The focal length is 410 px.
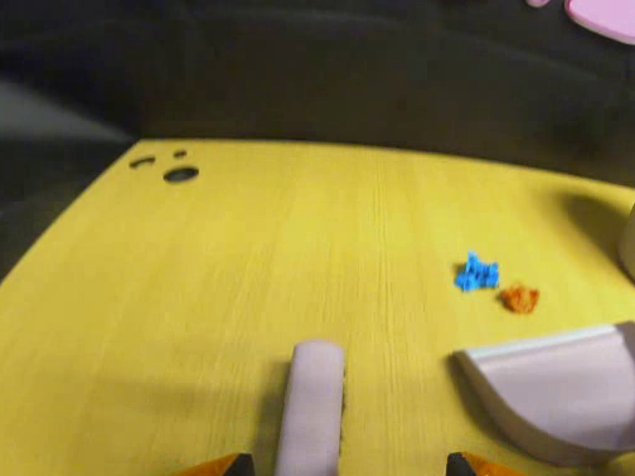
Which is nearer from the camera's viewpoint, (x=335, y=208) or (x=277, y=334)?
(x=277, y=334)

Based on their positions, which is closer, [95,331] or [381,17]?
[95,331]

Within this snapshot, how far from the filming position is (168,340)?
324mm

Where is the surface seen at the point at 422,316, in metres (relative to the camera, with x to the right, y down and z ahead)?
(0.097, 0.081, 0.354)

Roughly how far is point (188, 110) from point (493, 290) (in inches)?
21.46

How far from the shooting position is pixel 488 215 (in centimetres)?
50.0

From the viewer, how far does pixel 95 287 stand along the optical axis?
0.38 metres

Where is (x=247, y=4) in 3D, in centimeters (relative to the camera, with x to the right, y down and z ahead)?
(-9.9, -36.2, 45.5)

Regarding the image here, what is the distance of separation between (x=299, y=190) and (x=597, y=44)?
1.678 ft

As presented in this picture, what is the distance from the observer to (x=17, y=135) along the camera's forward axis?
20.71 inches

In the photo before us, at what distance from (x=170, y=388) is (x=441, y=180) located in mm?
479

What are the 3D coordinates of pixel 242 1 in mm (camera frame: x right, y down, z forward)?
(-106, -365, 452)

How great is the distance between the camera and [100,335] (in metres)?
0.32

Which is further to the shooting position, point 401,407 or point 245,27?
point 245,27

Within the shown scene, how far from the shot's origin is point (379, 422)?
263 mm

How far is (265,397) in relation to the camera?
27.9 cm

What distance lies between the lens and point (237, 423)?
258mm

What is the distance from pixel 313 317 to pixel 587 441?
0.27 metres

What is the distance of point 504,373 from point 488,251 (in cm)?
19.2

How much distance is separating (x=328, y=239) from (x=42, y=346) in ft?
1.08

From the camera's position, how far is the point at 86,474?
209mm
